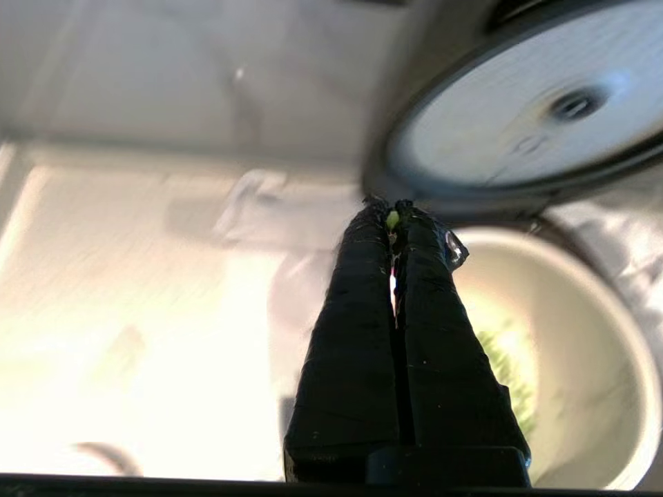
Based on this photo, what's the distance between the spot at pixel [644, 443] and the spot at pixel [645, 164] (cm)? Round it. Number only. 22
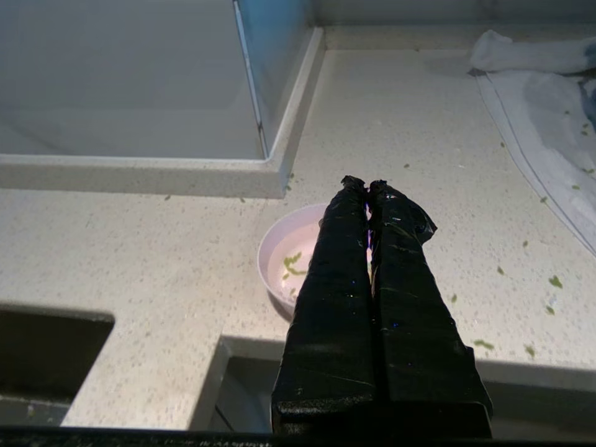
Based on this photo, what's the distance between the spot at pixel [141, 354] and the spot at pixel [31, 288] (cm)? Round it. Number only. 16
